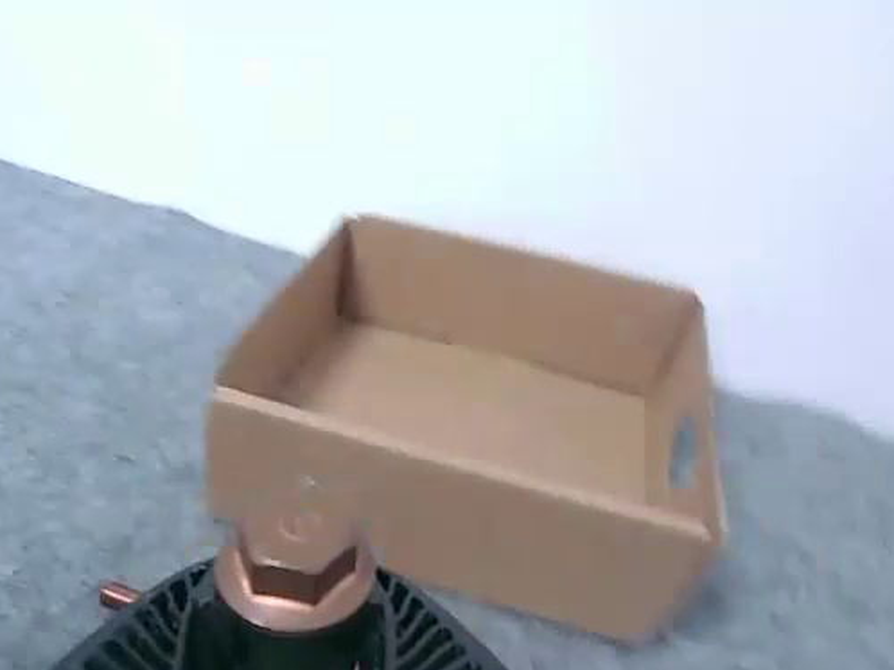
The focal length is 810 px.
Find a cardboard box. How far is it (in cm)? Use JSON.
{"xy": [501, 396], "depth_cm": 43.4}
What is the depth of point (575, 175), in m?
0.447
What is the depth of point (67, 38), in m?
0.529
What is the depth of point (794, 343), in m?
0.450
